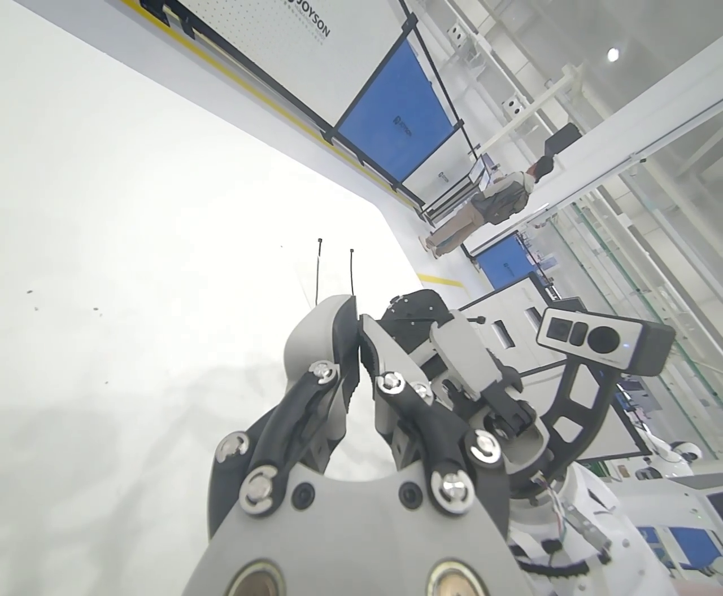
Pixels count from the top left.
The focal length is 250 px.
how far away is the spot at [364, 241] from the camera in this shot 528 millimeters
dist the spot at [364, 241] to the spot at [340, 42]? 1959 millimeters
farther from camera: the spot at [340, 42] or the spot at [318, 458]? the spot at [340, 42]
Of the spot at [125, 405] and the spot at [409, 200], which lies nearer to the camera? the spot at [125, 405]
How far is the spot at [645, 404] from me, looking through this camera? 2513 millimeters
How far away from the viewer does the spot at [77, 309] sit? 153 millimeters
From the spot at [318, 458], how far is the spot at [77, 309]? 177 millimeters
In three-dimensional space, how far apart are the spot at [645, 404] and the spot at [125, 405]? 4014 millimeters
